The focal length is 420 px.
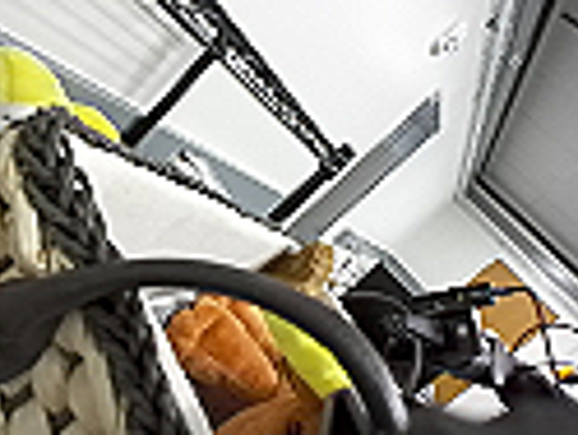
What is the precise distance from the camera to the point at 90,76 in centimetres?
69.4

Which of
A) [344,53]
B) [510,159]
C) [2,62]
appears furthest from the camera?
[510,159]

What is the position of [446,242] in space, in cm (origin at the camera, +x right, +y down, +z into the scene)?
(152.8, 24.9, 402.9)

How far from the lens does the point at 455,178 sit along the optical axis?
11.075ft

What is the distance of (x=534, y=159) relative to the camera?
121.54 inches

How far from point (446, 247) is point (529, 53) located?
2137 millimetres

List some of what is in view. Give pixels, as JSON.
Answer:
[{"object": "dark loop handle", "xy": [164, 275]}]

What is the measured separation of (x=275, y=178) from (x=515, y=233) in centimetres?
333.2

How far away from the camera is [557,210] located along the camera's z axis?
335.8 cm

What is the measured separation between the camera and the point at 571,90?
7.181 ft

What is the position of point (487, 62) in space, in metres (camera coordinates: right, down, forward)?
(0.849, -0.661, 1.787)

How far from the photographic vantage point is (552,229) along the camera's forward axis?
12.175 feet

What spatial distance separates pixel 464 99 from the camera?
200.6 centimetres

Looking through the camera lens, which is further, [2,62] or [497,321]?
[497,321]

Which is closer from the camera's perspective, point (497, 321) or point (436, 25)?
point (436, 25)

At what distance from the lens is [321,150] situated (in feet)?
2.04

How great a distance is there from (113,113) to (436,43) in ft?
3.55

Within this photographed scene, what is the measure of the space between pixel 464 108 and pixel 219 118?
158.0cm
